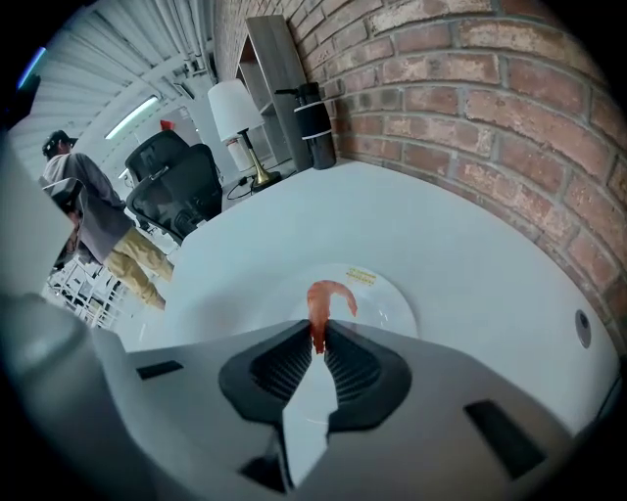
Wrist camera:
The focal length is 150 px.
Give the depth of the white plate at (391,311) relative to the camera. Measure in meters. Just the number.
0.131

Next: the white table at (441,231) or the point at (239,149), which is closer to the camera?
white table at (441,231)

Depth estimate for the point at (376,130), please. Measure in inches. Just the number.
11.3

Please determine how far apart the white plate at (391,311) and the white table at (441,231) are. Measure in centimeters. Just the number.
14.4

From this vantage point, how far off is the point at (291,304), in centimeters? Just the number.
16.3

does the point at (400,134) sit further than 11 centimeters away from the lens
Yes

